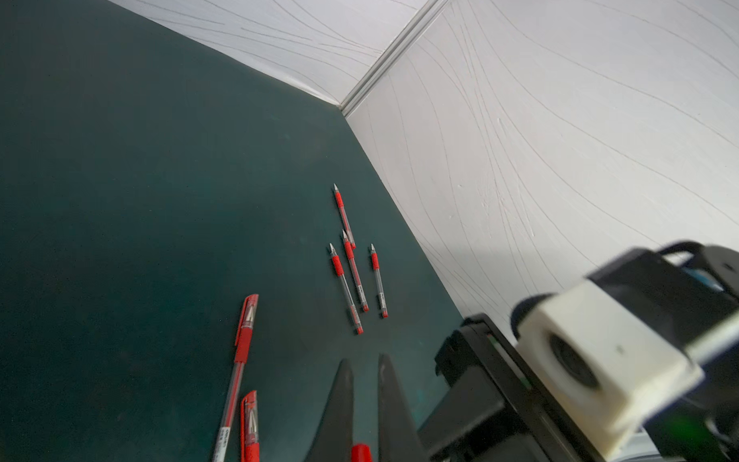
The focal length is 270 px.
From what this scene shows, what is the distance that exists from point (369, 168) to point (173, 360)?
1.921ft

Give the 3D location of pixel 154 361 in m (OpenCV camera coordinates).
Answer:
(-0.164, 0.093, 0.202)

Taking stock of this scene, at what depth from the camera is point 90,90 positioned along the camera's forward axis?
26.5cm

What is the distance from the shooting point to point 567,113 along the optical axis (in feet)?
1.870

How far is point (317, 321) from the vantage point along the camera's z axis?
33.5 cm

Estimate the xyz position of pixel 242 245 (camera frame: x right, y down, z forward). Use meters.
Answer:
(-0.149, 0.015, 0.310)

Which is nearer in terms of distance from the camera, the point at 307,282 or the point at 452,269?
the point at 307,282

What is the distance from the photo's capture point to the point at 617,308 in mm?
91

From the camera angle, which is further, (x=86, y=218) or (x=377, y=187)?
(x=377, y=187)

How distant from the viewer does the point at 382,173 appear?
799 millimetres

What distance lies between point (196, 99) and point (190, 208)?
0.607 feet

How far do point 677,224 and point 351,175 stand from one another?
617 mm

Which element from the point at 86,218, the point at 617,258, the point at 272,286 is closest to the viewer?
the point at 617,258

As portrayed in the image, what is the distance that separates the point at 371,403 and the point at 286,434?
0.120 metres

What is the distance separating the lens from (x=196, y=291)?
24.8 centimetres

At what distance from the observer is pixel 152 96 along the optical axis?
319 millimetres

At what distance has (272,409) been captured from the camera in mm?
248
